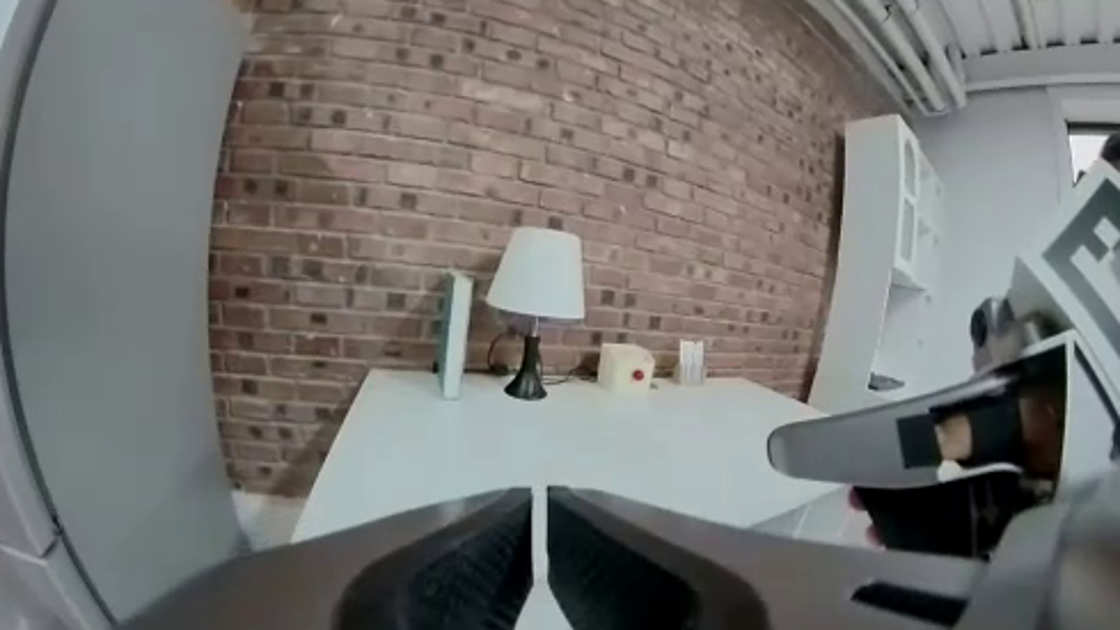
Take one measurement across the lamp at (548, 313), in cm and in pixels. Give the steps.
Real span: about 14.4 cm
Edge pixels: (507, 313), (582, 313)
Span in the image = 582 - 507 = 75 px
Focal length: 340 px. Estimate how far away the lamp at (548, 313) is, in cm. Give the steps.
Distance from the camera = focal length * real span / span in the image = 340 * 14.4 / 75 = 65.3 cm
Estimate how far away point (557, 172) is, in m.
0.799
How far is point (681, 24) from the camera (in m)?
0.821
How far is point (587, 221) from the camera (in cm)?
84.9
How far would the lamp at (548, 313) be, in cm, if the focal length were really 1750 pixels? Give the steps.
Distance from the camera = focal length * real span / span in the image = 1750 * 14.4 / 75 = 336.0 cm
